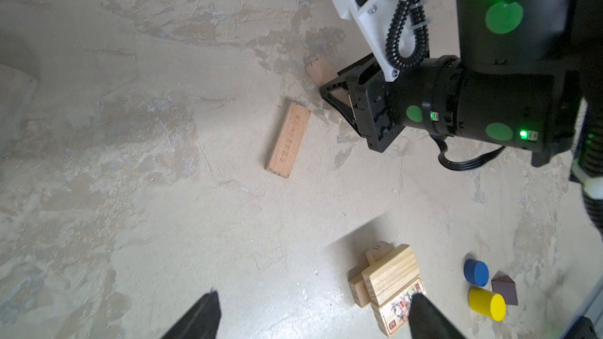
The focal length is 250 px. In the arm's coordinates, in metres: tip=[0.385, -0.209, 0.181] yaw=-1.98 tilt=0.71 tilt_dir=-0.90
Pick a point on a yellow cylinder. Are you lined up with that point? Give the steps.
Yellow cylinder: pixel (486, 303)
Spot straight below the gripper: (249, 220)
Error right in the image: about 0.299 m
Error up in the image: about -0.111 m
Image right, in the arm's axes = (cos(yaw), sin(yaw)) = (cos(-1.98), sin(-1.98)) = (-0.398, -0.917)
Image up, in the arm's axes = (-sin(yaw), cos(yaw)) = (0.917, -0.398)
Move = error right * image right + error up * image up = 0.299 * (-0.398, -0.917) + (-0.111) * (0.917, -0.398) = (-0.221, -0.230) m
Target = tip + move = (0.385, -0.209) + (-0.221, -0.230) = (0.164, -0.439) m
Distance to move = sqrt((-0.221)^2 + (-0.230)^2) = 0.319 m
Lined up (within 0.02 m)? 0.319 >= 0.02, so no
